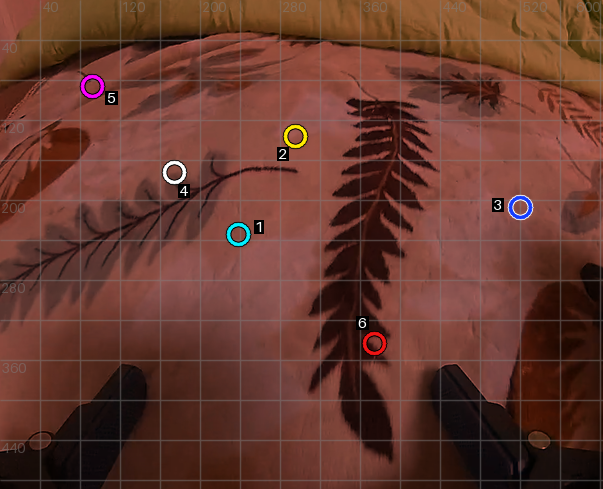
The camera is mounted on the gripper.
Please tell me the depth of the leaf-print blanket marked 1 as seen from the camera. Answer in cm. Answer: 14.2 centimetres, roughly.
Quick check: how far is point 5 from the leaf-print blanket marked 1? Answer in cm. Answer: It's about 28.5 centimetres.
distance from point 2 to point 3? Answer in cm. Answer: 13.9 centimetres or so.
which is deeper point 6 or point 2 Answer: Point 2 is the more distant one.
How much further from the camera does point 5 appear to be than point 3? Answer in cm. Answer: 10.5 centimetres more distance.
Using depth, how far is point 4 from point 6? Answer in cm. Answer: That's roughly 13.7 centimetres.
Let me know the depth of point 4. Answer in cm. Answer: Somewhere near 17.5 centimetres.
